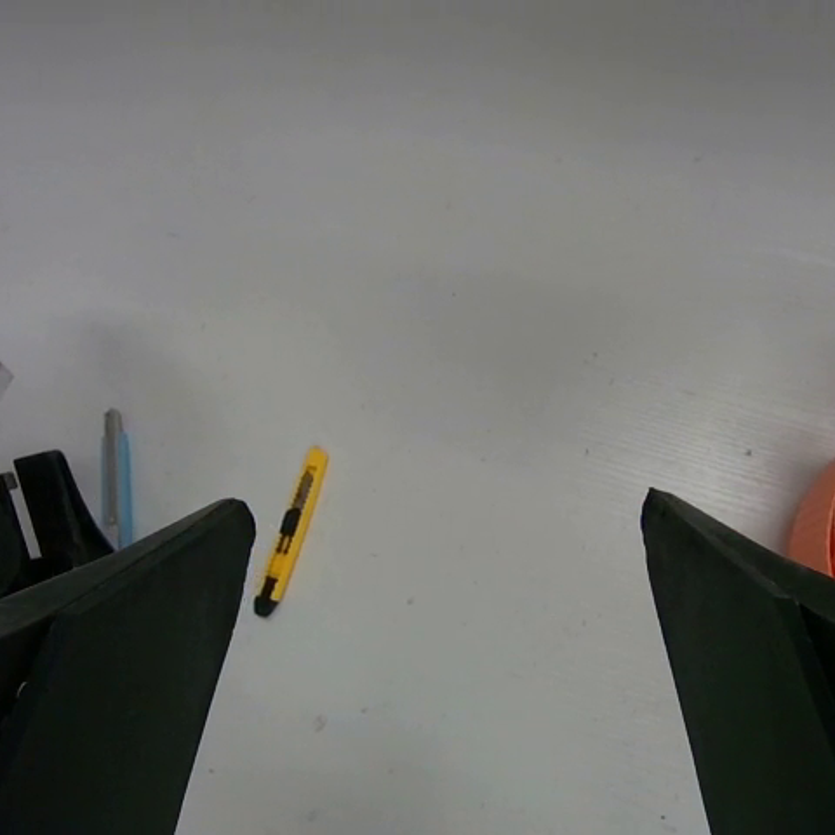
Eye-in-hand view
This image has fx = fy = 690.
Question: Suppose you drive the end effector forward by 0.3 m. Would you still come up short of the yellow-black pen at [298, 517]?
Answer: no

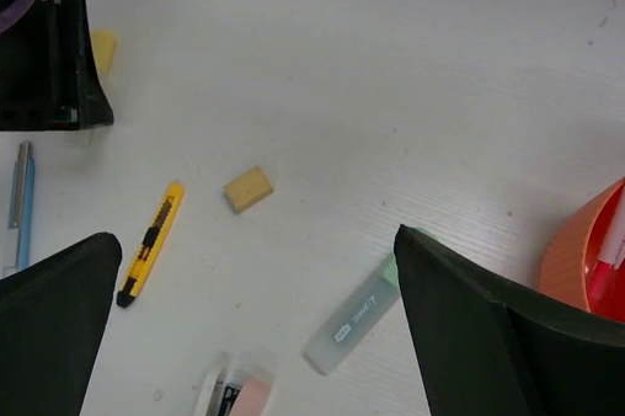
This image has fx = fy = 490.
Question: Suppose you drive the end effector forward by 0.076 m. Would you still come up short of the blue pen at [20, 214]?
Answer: yes

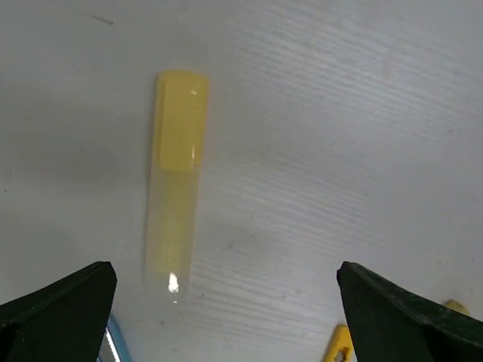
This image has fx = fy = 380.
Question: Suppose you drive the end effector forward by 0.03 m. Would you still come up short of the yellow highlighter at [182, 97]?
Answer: yes

